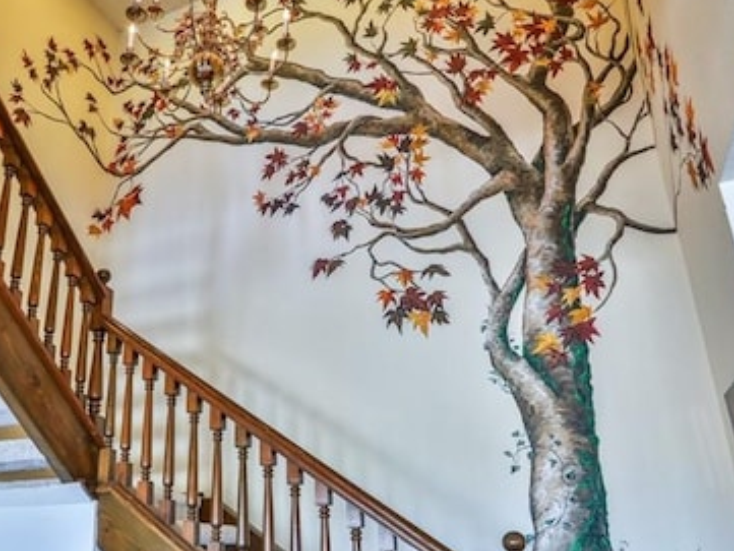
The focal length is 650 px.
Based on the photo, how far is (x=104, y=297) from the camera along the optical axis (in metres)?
2.94

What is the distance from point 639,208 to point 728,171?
3.40 feet

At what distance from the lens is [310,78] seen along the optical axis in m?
4.26

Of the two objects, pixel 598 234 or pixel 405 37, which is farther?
pixel 405 37

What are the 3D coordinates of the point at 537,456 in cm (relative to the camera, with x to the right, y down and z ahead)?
(77, 84, 308)

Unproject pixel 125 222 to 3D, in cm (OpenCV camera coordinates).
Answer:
(-171, -37, 444)

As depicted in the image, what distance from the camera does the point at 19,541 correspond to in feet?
9.03

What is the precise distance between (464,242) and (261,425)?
1.55m

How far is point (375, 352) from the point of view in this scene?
11.5 feet

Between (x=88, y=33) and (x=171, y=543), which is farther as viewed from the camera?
(x=88, y=33)

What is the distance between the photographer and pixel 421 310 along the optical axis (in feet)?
11.5

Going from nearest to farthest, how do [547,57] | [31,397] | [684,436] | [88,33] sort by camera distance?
[31,397] → [684,436] → [547,57] → [88,33]

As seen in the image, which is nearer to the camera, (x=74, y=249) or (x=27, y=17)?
(x=74, y=249)

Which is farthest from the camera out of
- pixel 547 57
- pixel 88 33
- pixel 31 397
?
pixel 88 33

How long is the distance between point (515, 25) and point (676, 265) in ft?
5.37

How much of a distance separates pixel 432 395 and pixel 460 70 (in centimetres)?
190

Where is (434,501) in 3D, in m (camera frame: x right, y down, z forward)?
(0.32, 1.10, 3.15)

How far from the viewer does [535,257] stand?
135 inches

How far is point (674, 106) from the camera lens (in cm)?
298

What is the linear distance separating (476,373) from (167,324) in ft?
6.33

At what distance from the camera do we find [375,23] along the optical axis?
14.1ft

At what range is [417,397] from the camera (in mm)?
3356

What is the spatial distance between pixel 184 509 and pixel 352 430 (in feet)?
3.17
